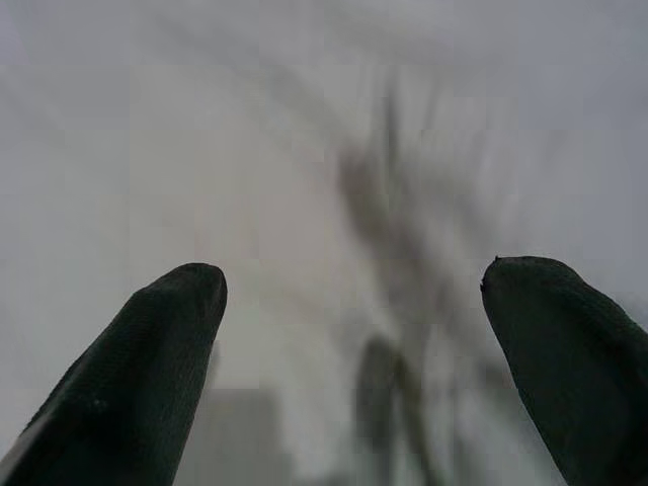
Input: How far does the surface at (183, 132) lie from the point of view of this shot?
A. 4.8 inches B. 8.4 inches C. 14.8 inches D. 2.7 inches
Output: B
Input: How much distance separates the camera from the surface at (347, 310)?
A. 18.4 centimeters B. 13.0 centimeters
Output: A
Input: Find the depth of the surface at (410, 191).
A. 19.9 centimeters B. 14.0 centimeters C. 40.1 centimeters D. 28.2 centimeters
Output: A
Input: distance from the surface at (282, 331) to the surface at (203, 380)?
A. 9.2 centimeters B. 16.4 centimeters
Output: A
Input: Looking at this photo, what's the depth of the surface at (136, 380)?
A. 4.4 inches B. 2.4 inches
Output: B
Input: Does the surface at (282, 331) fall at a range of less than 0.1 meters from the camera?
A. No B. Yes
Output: A
